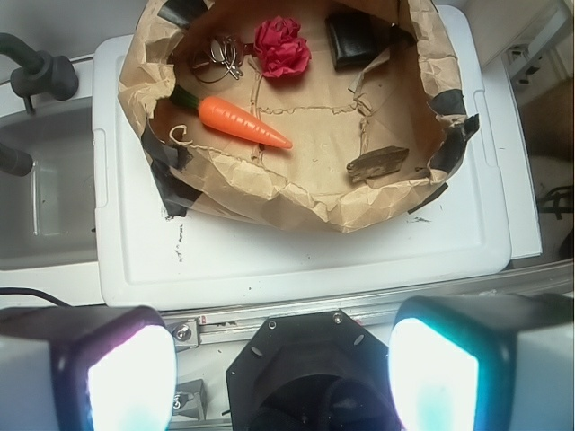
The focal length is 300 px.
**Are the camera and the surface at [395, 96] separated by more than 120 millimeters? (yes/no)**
yes

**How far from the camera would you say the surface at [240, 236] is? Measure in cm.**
Maybe 28.7 centimeters.

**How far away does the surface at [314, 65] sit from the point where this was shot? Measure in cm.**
The camera is 30.5 centimeters from the surface at [314, 65].

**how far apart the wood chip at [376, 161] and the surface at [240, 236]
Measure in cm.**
Close to 14.9 centimeters.

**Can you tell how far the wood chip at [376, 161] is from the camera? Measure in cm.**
Roughly 27.9 centimeters.

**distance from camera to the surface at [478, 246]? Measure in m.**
0.278 meters.

